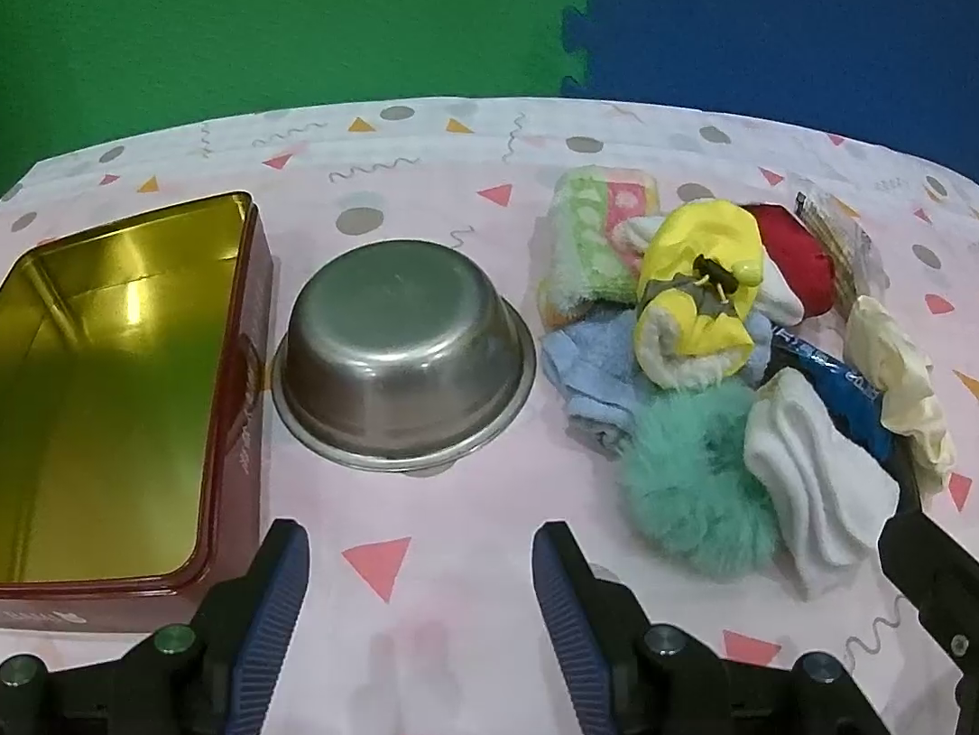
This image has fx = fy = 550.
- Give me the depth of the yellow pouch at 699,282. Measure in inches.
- About 7.7 in
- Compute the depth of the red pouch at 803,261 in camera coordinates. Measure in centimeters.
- About 23.7 cm
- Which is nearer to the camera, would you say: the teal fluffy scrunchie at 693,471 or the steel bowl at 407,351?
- The teal fluffy scrunchie
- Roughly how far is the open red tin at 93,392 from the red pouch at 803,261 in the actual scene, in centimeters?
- About 39.9 cm
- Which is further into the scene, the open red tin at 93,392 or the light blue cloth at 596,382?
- The open red tin
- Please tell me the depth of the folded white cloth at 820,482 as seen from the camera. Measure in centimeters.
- About 15.9 cm
